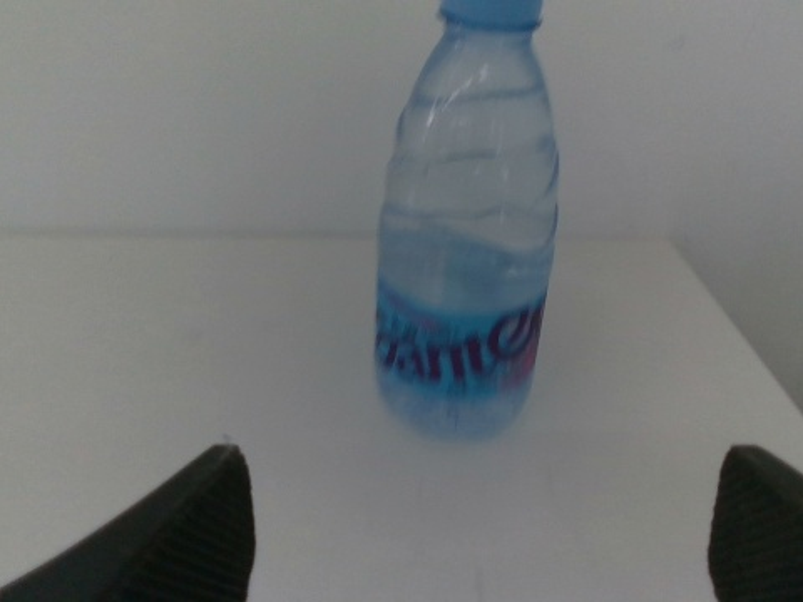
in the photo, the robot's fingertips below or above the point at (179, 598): above
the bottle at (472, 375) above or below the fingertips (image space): above
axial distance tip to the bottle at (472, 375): 0.145m
